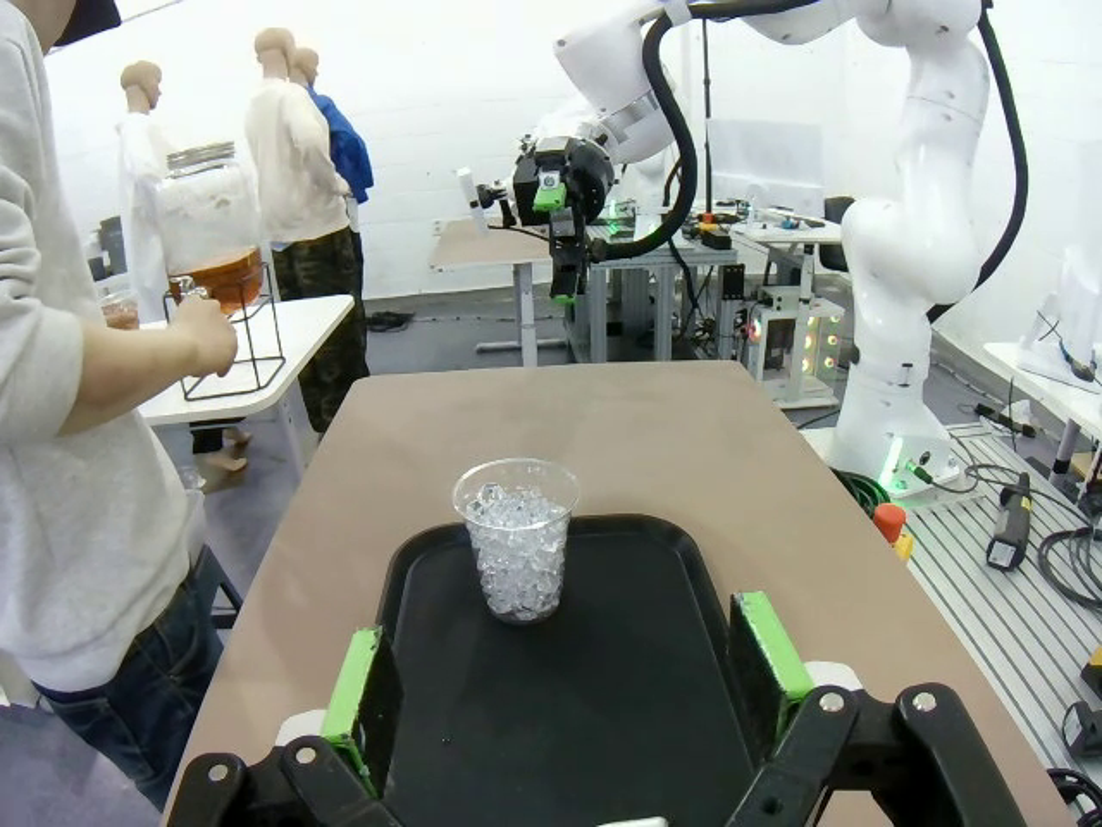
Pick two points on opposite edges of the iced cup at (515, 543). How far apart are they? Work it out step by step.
Physical size: about 12.6 cm
Edges: (515, 459), (515, 622)
Size in pixels = 622 - 459 = 163 px
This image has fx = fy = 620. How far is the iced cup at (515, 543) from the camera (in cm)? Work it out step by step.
Distance = focal length * physical size / size in pixels = 620 * 12.6 / 163 = 47.9 cm
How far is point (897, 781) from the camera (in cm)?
9.2
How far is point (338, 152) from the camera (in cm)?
226.7
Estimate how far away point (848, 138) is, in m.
3.816
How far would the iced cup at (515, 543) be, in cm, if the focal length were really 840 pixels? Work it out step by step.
Distance = focal length * physical size / size in pixels = 840 * 12.6 / 163 = 64.9 cm
